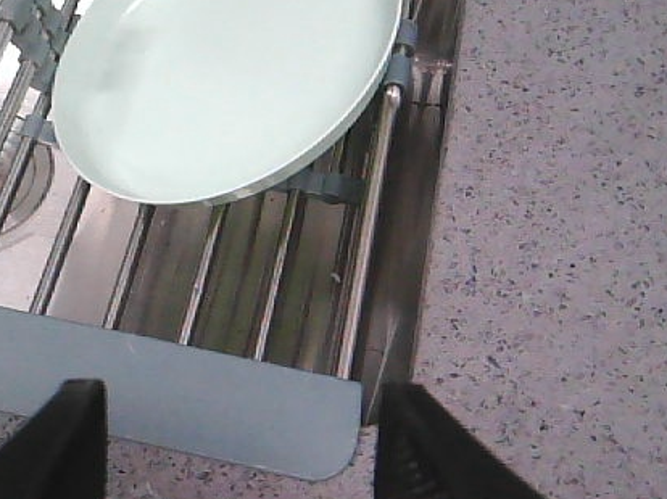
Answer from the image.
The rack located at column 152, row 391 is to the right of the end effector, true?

No.

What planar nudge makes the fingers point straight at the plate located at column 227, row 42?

Left by 9 millimetres; up by 19 millimetres.

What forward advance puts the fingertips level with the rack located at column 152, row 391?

135 millimetres.

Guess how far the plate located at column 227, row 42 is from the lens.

417 millimetres.

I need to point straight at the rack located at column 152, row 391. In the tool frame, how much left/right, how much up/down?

Left by 33 millimetres; down by 77 millimetres.

